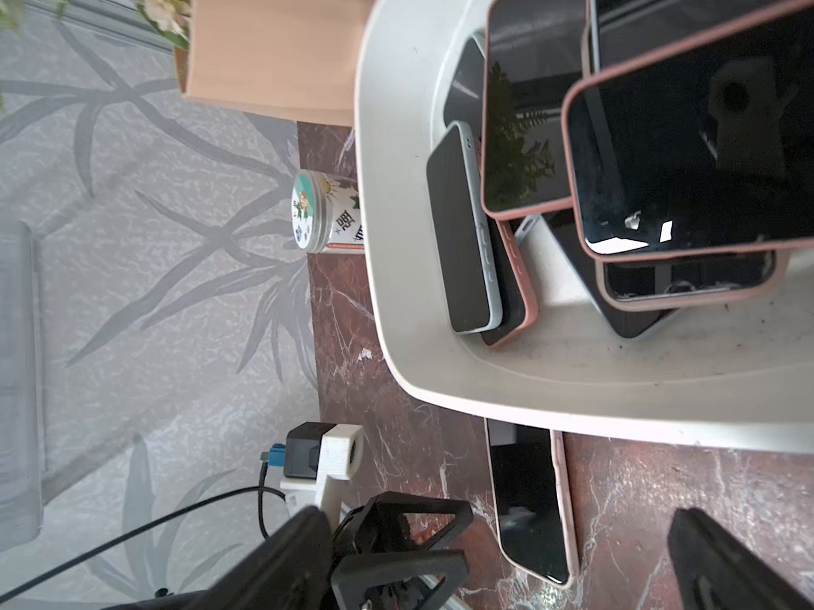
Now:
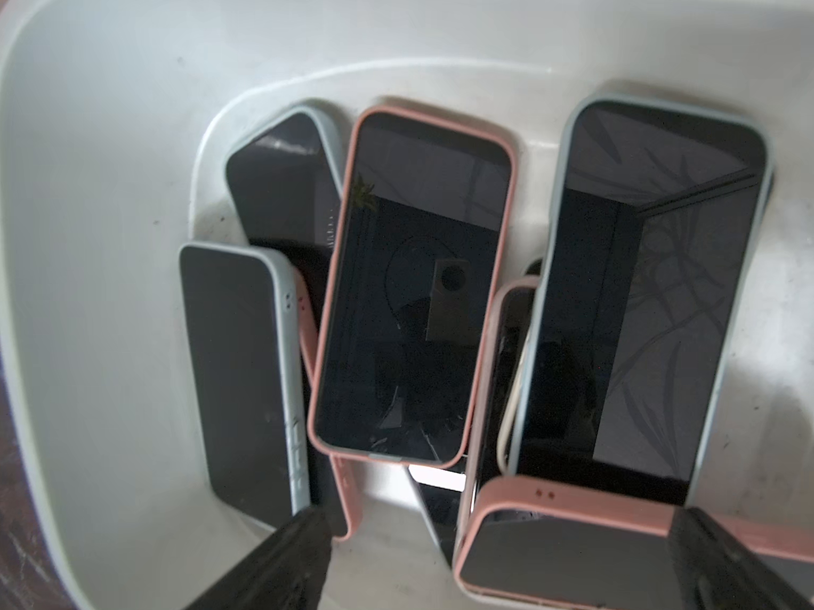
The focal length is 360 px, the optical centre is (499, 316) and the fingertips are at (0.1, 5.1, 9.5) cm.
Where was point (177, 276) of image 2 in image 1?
[425, 179]
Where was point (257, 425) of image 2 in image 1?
[463, 241]
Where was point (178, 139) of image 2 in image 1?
[422, 104]
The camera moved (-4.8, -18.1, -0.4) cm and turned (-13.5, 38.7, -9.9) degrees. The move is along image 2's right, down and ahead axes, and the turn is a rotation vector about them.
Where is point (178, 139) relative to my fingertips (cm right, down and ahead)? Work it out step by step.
Same point in image 1: (422, 104)
Lens distortion: small
Without the rotation = (422, 104) rotated by (13.5, -38.7, 9.9) degrees = (72, -268)
Disparity in y = -268 - 139 = -407 px
Pixels from centre = -268 - 316 = -584 px
Depth = (focal length · move down - pixels from centre · move ahead) / disparity = (360 · (-18.1) - (-584) · (-0.4)) / (-407) = (-6516 - 233.6) / (-407) = -6749.6 / (-407) = 16.6 cm
Right of the camera ≈ -14.8 cm
Down from the camera ≈ -7.6 cm
From the fingertips = (right, down, depth) - fingertips = (-14.8, -7.6, 16.6) - (0.1, 5.1, 9.5) = (-14.9, -12.7, 7.1) cm
Between the fingers? no
